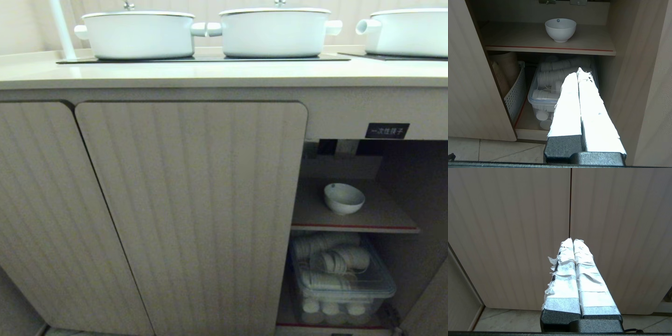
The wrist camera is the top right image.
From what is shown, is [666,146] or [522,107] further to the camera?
[522,107]

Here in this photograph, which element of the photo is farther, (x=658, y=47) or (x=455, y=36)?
(x=455, y=36)

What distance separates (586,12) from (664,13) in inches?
19.79

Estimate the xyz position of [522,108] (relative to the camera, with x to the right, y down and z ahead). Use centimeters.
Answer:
(-21.8, 14.3, 87.2)

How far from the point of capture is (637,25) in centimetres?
34.9

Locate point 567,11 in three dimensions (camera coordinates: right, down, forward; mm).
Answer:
(34, -343, 705)

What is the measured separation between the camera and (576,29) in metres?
0.686

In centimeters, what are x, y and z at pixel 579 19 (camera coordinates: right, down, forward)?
(9.4, -31.3, 72.2)

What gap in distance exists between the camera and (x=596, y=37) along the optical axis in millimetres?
609

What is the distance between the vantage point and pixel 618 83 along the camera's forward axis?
45.4 centimetres

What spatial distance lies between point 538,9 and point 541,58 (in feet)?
0.831

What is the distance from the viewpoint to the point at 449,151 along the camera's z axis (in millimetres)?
775

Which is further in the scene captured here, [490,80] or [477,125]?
[477,125]

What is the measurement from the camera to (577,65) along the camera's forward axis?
83.7 cm

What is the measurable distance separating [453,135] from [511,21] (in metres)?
0.647

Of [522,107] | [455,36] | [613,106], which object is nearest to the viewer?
[455,36]

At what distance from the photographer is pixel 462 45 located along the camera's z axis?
0.427 m

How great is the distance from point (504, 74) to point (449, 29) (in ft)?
1.188

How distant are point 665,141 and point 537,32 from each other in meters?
0.582

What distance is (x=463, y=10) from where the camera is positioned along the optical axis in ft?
1.199

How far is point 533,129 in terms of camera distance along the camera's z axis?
73.4 centimetres

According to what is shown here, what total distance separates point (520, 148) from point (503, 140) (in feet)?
0.311

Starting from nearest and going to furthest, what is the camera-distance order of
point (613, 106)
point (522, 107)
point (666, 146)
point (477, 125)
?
point (666, 146) < point (613, 106) < point (477, 125) < point (522, 107)
